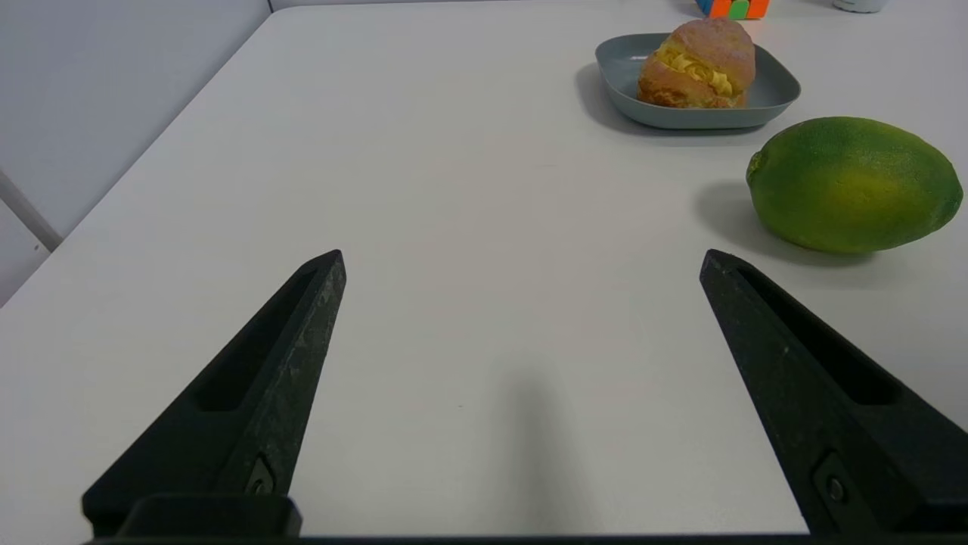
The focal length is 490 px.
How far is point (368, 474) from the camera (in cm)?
17.4
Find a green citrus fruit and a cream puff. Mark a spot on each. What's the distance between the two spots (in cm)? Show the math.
Green citrus fruit: at (854, 185), depth ≈ 20.8 cm
Cream puff: at (697, 63), depth ≈ 30.6 cm
Gap across the image ≈ 9.8 cm
Depth gap = 30.6 - 20.8 = 9.8 cm
Total distance = sqrt(gap across the image^2 + depth gap^2) = sqrt(9.8^2 + 9.8^2) = 13.9 cm
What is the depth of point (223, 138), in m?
0.349
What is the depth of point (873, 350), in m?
0.203
